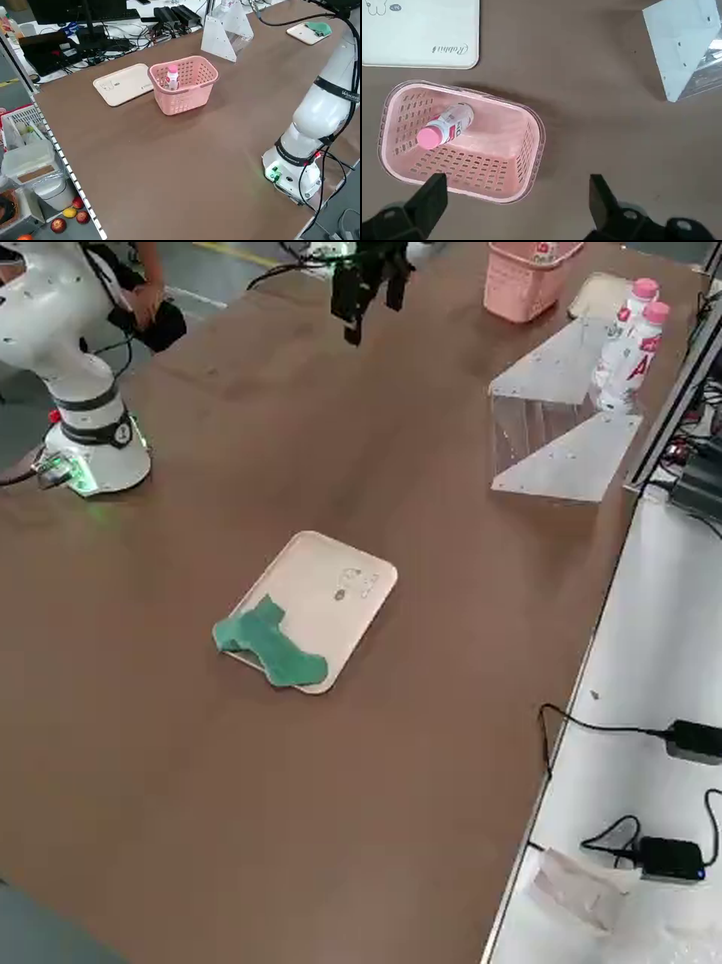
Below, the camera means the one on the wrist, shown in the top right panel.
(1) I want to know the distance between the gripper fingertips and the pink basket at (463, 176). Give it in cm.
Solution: 39.8cm.
